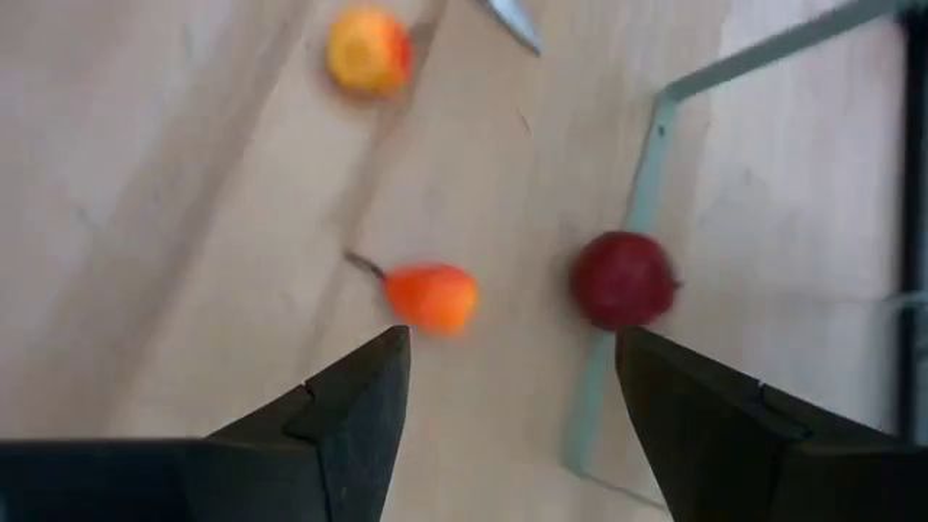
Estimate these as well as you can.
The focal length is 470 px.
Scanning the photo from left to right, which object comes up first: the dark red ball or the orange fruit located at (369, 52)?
The orange fruit.
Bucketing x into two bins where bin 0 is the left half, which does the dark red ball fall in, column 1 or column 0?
Column 1.
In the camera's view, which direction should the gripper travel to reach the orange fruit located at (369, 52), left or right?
Left.
